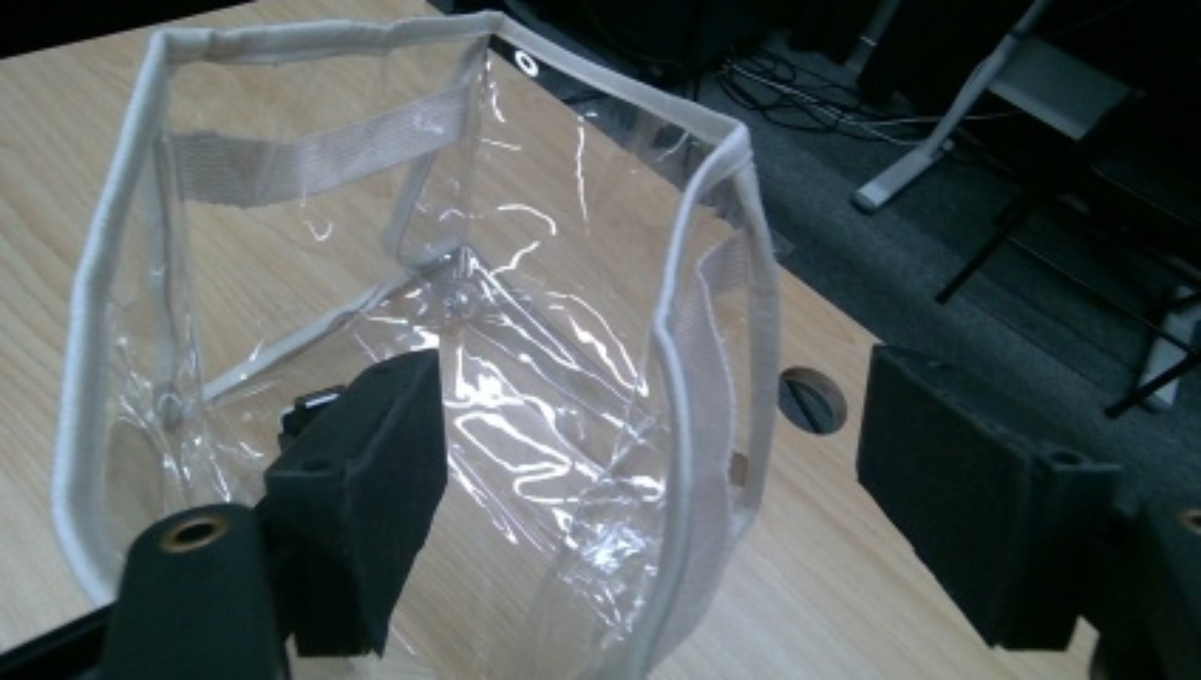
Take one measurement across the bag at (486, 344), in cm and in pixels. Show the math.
True size ~ 21.0 cm
Edges: (69, 344), (774, 344)
Size in pixels = 774 - 69 = 705 px
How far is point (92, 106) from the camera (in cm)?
41.4
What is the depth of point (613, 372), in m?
0.369
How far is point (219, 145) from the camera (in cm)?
19.5
